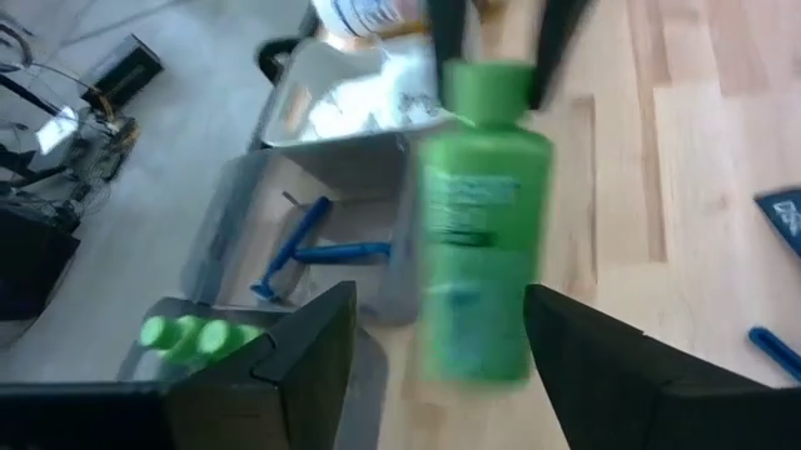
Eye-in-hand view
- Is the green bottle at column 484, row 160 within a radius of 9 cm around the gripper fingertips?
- yep
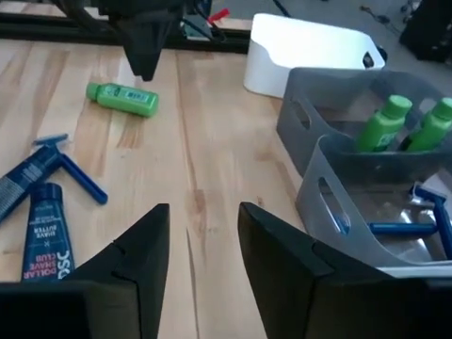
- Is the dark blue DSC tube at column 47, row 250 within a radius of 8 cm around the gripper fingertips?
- nope
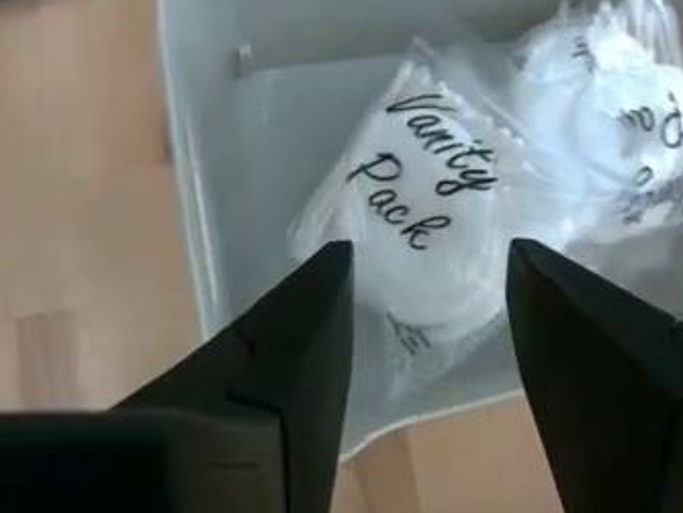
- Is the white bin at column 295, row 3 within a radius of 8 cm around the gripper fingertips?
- nope
